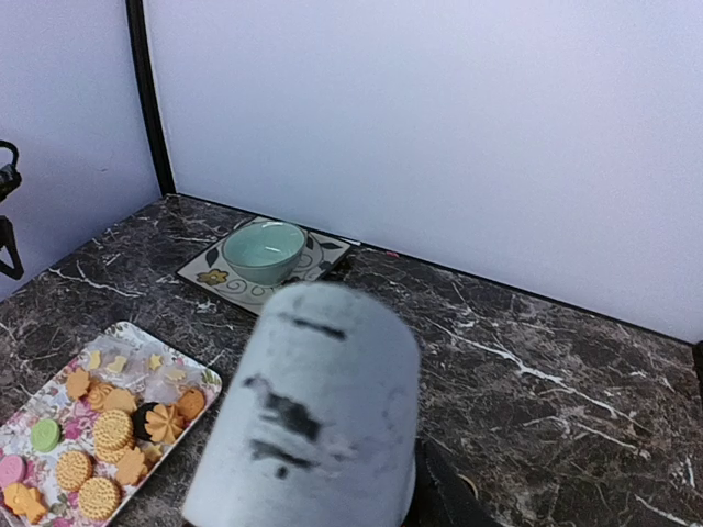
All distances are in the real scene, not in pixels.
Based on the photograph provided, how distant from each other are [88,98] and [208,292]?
0.530m

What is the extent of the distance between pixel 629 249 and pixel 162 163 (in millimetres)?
973

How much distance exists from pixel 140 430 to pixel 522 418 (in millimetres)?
404

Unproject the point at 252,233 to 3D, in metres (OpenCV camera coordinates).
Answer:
(-0.134, -0.047, 0.553)

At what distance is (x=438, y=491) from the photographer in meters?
0.065

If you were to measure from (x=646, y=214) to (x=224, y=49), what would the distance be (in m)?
0.737

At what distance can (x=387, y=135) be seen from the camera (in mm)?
539

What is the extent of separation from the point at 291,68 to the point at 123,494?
0.623 metres

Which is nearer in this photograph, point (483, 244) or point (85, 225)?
point (483, 244)

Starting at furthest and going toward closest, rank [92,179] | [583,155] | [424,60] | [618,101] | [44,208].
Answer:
[92,179]
[44,208]
[424,60]
[583,155]
[618,101]

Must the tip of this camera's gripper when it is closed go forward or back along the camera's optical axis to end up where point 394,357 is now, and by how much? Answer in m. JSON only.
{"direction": "back", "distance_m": 0.024}

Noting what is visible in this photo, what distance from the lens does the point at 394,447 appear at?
6.1cm

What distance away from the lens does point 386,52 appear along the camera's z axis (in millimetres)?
469

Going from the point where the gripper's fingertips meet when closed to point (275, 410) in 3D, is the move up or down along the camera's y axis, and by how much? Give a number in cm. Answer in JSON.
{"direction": "up", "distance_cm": 2.8}

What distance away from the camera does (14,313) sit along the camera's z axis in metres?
0.490

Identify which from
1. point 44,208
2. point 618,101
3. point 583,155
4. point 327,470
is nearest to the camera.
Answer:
point 327,470

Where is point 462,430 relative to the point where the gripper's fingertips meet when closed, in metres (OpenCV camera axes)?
(0.124, 0.119, 0.254)

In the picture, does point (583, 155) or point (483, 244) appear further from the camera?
point (483, 244)

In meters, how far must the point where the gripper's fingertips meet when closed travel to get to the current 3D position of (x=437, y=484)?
0.034

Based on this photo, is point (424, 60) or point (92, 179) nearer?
point (424, 60)

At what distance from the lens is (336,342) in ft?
0.214

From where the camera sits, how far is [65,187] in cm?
63.8

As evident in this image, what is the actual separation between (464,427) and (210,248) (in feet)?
1.549

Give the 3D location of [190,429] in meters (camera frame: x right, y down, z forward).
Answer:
(-0.158, 0.173, 0.347)

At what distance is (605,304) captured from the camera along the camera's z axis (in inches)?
19.09

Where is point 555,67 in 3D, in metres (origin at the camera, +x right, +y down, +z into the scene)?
(0.264, -0.244, 0.369)

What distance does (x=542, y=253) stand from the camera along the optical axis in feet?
1.658
